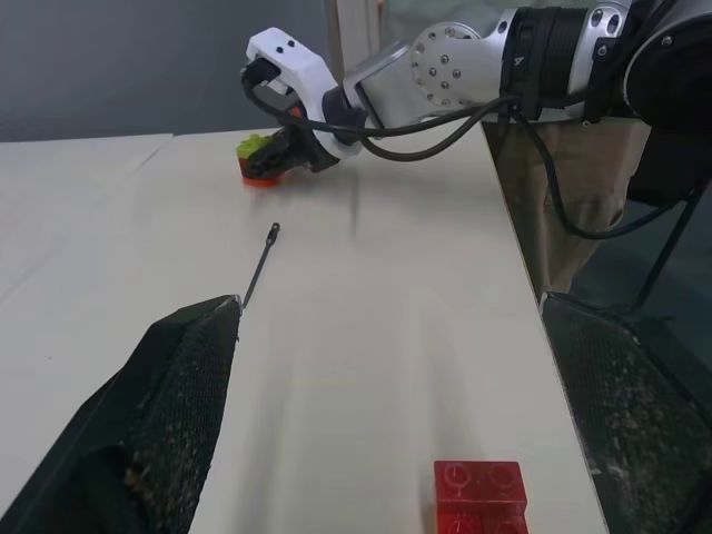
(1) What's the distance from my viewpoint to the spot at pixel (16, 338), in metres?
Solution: 0.288
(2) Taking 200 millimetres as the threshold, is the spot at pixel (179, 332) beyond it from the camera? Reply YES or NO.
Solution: NO.
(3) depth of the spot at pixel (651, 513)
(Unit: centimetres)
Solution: 6.6
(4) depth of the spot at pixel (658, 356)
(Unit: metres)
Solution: 0.066
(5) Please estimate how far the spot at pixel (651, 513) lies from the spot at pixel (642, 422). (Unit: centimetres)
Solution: 1.4
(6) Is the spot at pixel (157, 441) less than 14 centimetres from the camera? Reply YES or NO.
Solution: YES.
